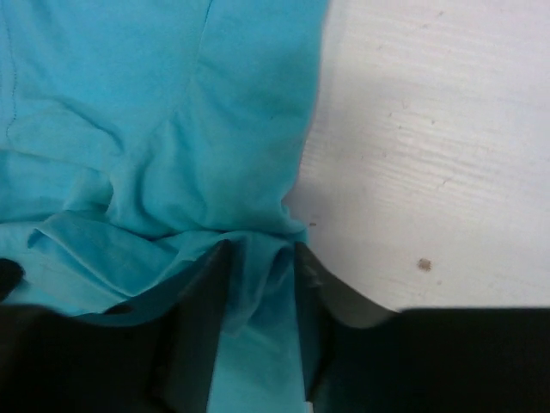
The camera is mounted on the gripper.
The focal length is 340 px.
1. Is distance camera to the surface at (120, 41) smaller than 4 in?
nope
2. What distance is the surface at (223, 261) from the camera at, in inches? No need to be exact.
5 in
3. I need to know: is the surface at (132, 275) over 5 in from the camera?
yep
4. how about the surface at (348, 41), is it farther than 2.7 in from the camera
yep
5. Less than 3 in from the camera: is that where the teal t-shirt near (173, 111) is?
nope
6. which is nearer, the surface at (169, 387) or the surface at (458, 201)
the surface at (169, 387)
